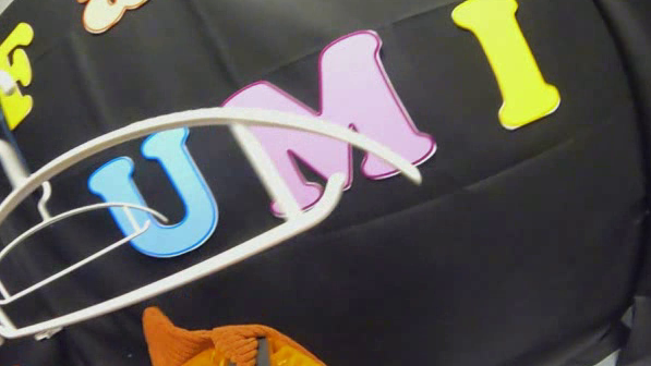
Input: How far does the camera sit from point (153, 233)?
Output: 71.5 centimeters
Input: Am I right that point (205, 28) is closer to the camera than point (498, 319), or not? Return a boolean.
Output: true
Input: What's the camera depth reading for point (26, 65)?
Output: 66.0 centimeters
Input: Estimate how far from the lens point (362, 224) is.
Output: 68.3 centimeters
